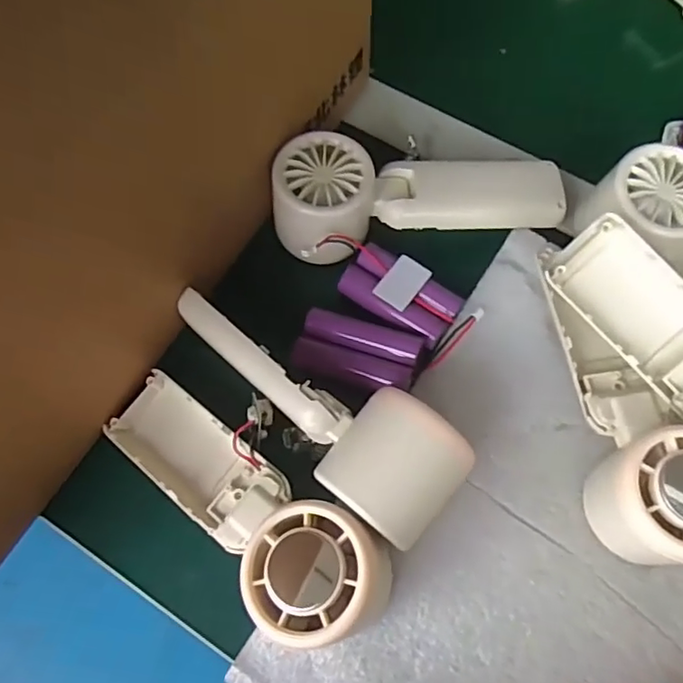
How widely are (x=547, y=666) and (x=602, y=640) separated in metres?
0.03

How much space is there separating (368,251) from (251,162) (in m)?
0.08

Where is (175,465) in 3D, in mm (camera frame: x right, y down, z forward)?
(-86, 64, 301)

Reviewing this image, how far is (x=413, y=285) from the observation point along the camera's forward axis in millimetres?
324

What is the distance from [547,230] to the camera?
0.34m

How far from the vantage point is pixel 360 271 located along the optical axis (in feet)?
1.09

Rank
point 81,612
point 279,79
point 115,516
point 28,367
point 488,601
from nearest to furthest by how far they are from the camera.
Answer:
point 28,367
point 488,601
point 279,79
point 115,516
point 81,612

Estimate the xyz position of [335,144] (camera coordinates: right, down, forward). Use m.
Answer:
(-0.003, -0.107, 0.315)

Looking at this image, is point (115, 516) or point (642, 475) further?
point (115, 516)

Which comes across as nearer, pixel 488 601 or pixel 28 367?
pixel 28 367

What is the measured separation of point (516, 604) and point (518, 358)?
4.86 inches

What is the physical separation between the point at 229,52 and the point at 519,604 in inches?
11.70

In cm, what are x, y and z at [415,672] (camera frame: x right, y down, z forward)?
(3.4, 15.2, 26.7)

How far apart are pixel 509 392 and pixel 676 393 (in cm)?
7.8

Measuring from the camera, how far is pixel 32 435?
0.815ft

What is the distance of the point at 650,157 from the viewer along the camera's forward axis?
0.31 m

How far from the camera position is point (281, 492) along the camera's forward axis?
0.27m

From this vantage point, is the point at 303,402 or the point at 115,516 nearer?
the point at 303,402

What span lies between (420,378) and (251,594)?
0.14m

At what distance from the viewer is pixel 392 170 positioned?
13.13 inches

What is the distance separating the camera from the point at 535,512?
28.8 cm

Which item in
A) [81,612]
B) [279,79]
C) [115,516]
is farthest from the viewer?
[81,612]

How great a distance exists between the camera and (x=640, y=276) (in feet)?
0.90
